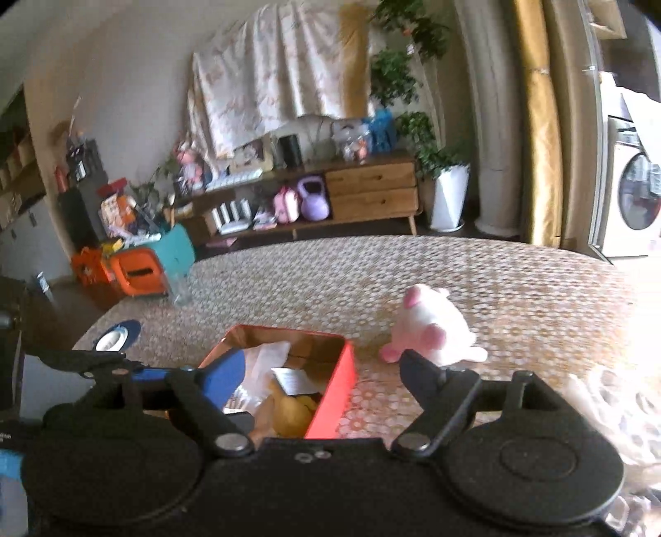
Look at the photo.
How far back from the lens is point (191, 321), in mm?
579mm
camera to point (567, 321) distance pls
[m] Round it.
0.37m
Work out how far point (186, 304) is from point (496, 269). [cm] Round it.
66cm
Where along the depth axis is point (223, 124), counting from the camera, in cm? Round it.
175cm
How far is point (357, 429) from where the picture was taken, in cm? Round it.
32cm
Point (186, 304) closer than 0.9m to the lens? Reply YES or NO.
YES
